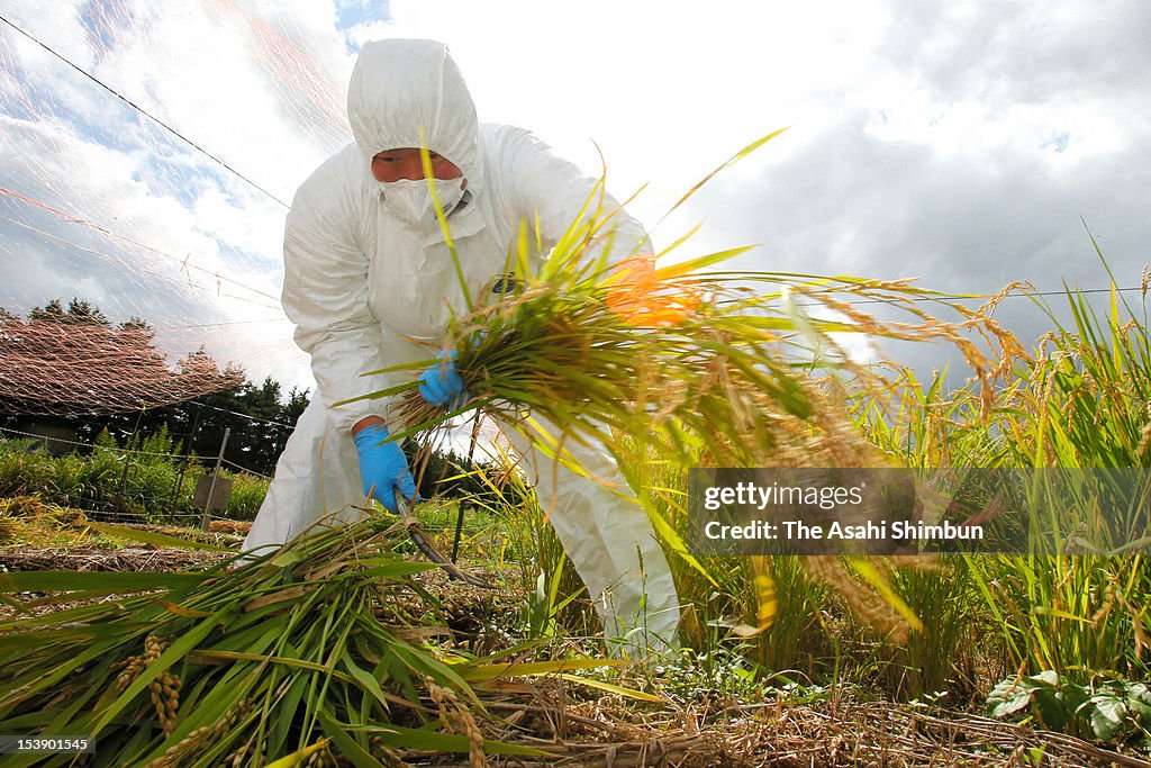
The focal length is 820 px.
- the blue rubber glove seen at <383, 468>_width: 0.09 m
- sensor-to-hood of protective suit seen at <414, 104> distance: 1.52 m
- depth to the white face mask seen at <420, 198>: 1.56 m
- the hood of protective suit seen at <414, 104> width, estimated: 0.26 m
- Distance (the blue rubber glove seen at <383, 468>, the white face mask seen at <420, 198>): 0.51 m
